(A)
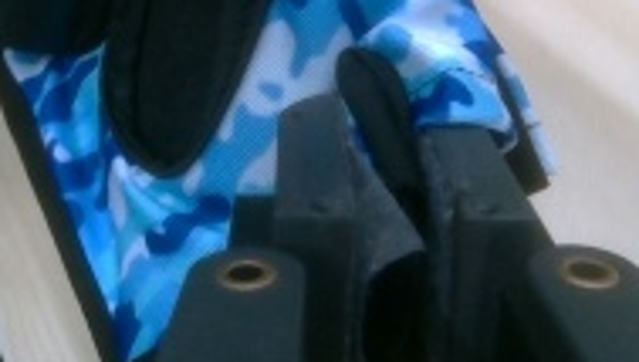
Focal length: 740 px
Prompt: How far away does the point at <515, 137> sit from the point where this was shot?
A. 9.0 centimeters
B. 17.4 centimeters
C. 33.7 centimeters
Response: A

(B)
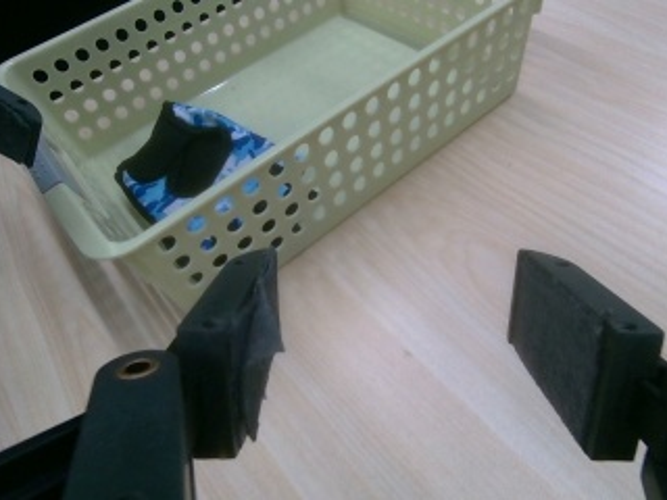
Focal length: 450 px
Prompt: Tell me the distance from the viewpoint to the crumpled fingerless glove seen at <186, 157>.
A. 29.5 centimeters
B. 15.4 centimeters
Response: A

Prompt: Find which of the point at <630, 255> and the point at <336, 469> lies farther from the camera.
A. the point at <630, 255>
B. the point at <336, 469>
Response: A

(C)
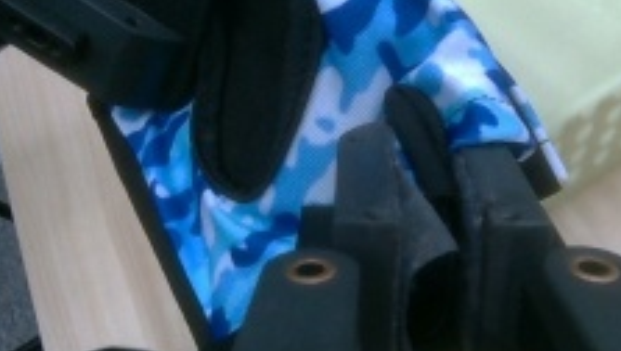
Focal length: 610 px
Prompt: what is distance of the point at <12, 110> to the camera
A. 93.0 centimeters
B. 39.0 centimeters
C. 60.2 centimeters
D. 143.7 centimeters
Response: B

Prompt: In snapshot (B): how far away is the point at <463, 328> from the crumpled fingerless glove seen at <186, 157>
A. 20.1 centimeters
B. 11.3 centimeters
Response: A

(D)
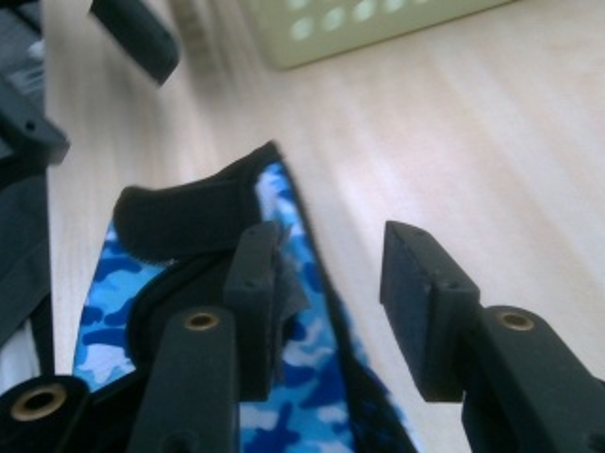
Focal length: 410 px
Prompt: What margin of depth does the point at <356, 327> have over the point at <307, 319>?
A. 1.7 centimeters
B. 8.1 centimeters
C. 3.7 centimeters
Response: C

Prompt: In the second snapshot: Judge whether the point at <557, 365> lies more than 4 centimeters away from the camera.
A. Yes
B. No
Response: A

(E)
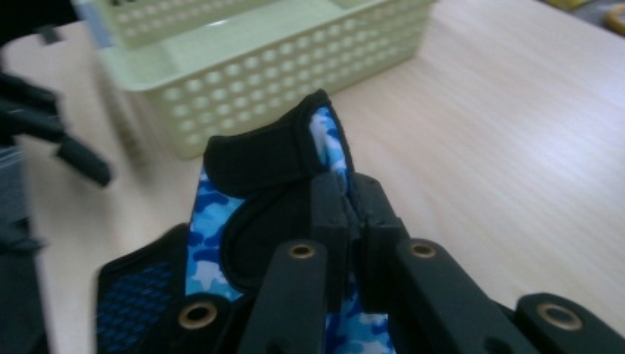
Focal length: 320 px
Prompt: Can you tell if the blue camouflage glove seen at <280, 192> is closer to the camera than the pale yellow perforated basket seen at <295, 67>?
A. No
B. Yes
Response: B

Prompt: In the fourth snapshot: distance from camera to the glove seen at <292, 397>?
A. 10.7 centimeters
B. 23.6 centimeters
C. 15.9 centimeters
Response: A

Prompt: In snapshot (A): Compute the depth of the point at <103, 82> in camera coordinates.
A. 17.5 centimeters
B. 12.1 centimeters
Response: B

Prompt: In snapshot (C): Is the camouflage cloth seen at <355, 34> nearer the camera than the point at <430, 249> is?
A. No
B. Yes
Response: A

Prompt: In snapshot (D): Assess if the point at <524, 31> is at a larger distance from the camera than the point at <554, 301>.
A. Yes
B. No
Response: A

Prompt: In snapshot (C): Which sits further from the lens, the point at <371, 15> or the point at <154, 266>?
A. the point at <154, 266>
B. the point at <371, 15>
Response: A

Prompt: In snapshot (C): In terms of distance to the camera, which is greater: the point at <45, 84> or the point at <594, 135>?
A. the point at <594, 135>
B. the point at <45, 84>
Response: B

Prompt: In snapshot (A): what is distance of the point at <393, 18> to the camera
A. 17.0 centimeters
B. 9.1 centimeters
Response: B

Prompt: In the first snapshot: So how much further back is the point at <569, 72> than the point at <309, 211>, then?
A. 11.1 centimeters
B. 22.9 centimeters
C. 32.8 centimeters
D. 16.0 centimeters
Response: D

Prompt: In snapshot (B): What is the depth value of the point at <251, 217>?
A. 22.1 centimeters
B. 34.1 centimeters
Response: A

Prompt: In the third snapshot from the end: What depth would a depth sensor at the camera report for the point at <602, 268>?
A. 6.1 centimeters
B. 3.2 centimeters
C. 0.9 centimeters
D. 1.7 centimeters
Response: A

